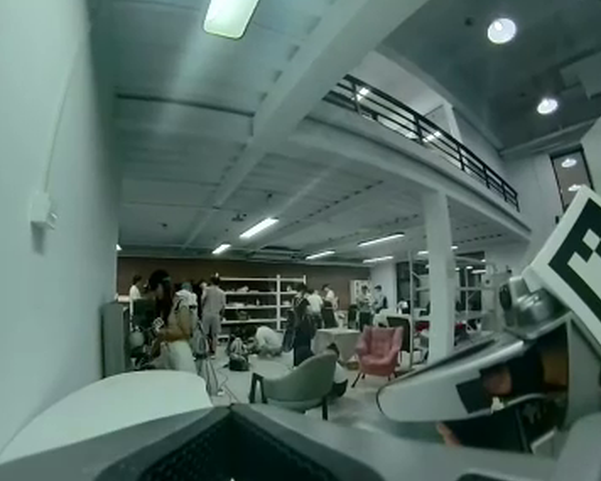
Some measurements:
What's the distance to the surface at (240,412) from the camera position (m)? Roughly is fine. 0.09m
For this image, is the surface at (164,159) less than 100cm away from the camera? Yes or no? No
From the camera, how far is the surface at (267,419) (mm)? 80mm
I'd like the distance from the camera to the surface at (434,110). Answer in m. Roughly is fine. 5.15m
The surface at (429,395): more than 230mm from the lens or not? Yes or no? No
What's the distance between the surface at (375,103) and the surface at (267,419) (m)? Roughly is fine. 3.92m
